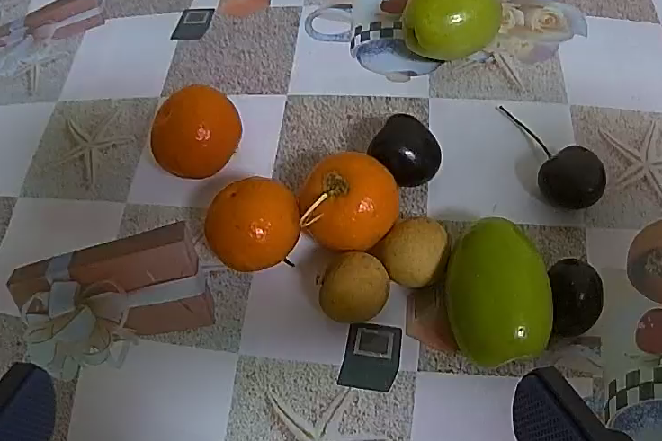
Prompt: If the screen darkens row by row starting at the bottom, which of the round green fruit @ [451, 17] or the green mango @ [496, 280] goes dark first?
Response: The green mango.

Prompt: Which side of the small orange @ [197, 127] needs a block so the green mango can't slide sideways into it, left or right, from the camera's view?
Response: Right.

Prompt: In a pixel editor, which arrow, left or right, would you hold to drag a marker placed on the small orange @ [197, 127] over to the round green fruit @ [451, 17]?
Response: Right.

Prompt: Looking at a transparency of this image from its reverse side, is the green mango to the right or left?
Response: Left.

